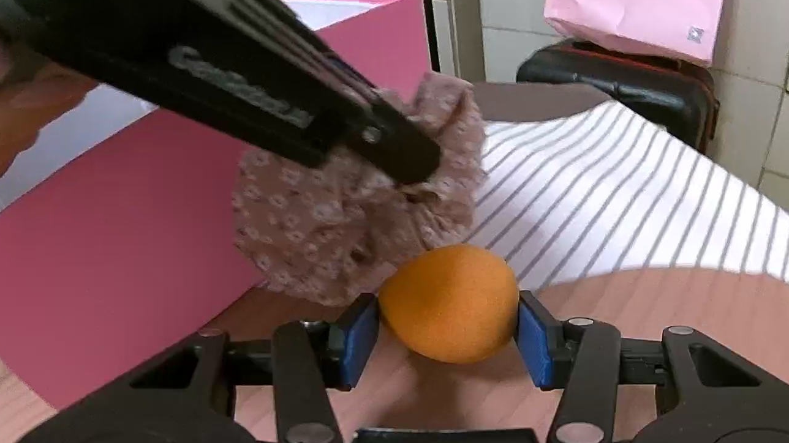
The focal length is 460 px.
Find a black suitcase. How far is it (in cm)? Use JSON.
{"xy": [674, 95], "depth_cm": 66.2}
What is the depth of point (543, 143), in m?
0.317
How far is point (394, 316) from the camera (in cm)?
13.7
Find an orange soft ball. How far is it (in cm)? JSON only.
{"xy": [453, 302], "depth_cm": 13.1}
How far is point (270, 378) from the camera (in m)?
0.090
